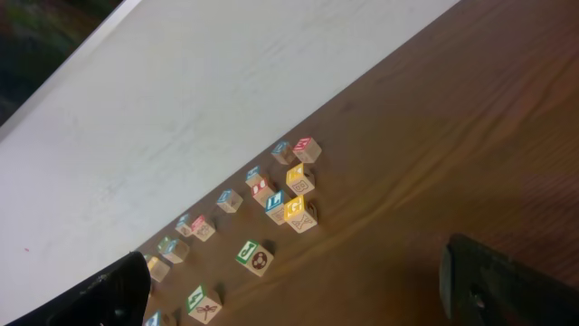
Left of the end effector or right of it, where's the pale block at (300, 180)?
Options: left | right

right

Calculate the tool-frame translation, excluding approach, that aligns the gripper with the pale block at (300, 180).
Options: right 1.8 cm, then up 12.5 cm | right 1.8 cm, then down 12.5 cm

right 1.8 cm, then down 12.5 cm

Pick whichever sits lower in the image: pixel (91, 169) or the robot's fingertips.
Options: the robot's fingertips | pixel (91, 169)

the robot's fingertips

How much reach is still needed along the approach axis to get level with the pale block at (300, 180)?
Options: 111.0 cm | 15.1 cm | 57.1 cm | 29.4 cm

29.4 cm

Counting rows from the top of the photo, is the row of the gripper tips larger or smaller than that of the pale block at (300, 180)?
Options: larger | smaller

larger

